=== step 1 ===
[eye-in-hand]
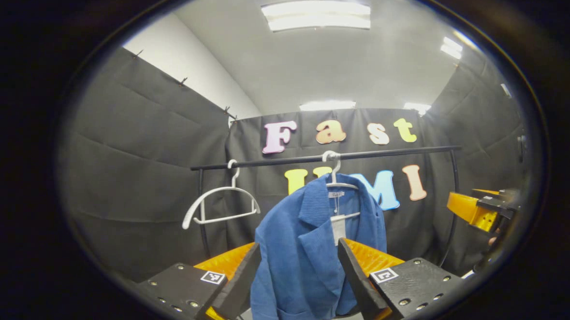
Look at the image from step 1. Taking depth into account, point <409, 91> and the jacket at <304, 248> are 129.2 inches apart.
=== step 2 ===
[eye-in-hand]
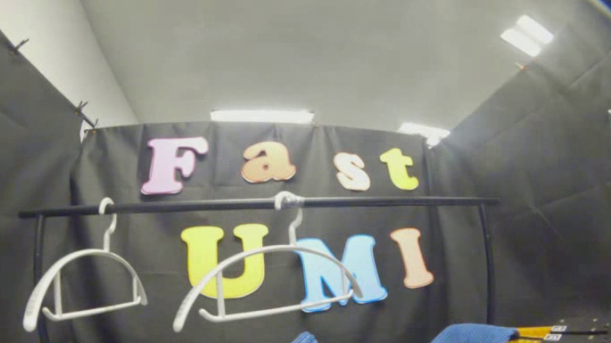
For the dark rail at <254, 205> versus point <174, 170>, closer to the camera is the dark rail at <254, 205>.
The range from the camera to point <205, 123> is 55.6 inches.
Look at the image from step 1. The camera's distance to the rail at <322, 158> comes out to 15.5 inches.
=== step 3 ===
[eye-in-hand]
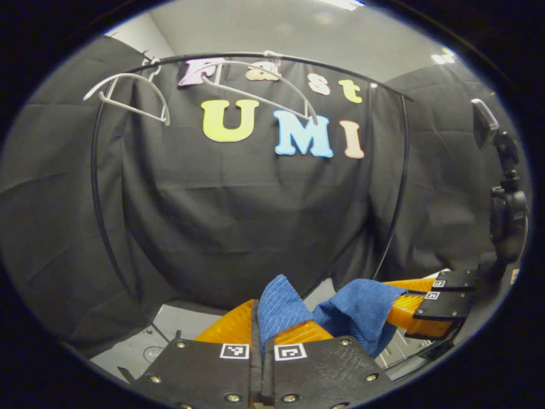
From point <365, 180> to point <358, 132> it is 16.1 inches.
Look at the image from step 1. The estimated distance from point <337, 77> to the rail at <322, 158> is 96.2 inches.
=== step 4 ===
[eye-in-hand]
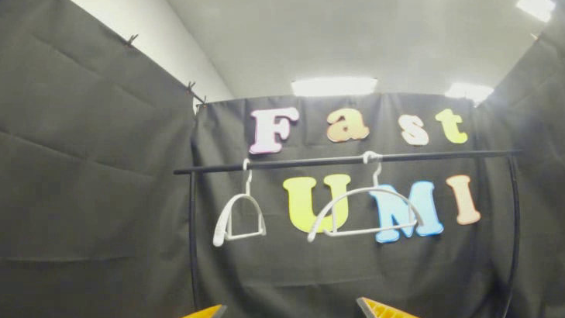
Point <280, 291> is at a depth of 36.1 inches.
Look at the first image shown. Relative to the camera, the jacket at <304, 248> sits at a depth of 9.8 inches.
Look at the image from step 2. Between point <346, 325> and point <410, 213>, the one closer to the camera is point <346, 325>.
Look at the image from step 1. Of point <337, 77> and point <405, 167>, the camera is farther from point <337, 77>.
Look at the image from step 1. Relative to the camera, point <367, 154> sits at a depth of 14.4 inches.
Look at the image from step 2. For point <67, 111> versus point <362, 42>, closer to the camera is point <67, 111>.
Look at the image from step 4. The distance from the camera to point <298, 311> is 33.8 inches.
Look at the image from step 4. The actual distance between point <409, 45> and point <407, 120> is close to 62.2 inches.
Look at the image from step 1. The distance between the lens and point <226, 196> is 44.3 inches.
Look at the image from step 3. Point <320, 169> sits 41.4 inches from the camera.
